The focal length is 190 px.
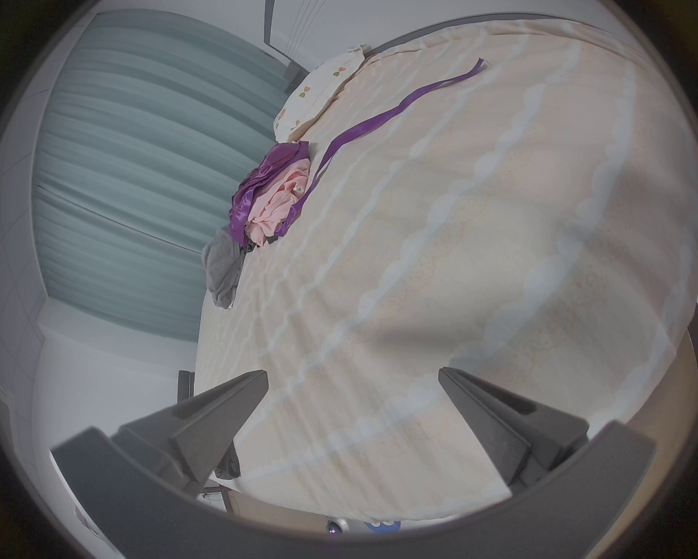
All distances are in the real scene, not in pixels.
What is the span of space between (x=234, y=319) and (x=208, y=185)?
4.591ft

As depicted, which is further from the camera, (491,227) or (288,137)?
(288,137)

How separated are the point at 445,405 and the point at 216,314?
0.872 m

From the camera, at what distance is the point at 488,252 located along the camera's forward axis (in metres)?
0.091

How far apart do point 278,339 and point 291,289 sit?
7.0cm

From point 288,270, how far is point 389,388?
0.702 ft

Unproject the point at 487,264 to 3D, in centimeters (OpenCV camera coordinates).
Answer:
(7.7, -0.9, 9.0)

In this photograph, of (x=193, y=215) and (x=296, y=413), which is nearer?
(x=296, y=413)

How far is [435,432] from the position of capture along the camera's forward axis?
3.27 inches

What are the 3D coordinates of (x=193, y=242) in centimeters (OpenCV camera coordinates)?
(-143.3, -34.6, 141.8)

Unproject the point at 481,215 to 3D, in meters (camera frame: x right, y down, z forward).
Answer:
(0.082, -0.039, 0.098)

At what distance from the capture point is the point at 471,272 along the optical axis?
9.6 cm

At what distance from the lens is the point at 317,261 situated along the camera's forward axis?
220 millimetres

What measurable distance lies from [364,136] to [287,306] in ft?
0.864

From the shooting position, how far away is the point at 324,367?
6.39 inches

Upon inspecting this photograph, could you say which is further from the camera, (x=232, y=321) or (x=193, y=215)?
(x=193, y=215)

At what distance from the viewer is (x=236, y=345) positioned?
1.230 feet

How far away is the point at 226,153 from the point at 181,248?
0.967m

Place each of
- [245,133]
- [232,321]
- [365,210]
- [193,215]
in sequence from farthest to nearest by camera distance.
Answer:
[193,215]
[245,133]
[232,321]
[365,210]

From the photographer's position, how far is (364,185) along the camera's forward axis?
0.194 m

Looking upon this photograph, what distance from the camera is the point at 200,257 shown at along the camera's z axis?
154.3cm

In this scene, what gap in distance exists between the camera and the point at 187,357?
2022 mm

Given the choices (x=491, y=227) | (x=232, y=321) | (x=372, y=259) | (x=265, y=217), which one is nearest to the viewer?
(x=491, y=227)
